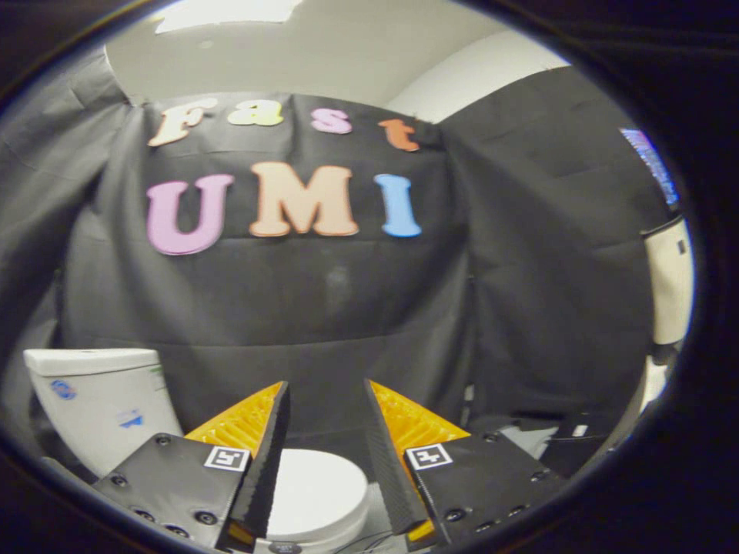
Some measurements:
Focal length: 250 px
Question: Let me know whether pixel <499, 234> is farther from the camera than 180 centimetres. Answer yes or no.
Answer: no

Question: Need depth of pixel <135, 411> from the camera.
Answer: 27.4 centimetres

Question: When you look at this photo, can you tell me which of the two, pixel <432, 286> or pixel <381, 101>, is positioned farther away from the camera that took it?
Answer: pixel <381, 101>

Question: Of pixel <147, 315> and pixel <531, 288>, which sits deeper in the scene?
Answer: pixel <531, 288>

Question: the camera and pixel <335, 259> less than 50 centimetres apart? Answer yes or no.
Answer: no

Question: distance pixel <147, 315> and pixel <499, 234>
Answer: 126.9 centimetres

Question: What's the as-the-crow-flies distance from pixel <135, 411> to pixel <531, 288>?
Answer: 123.7 centimetres

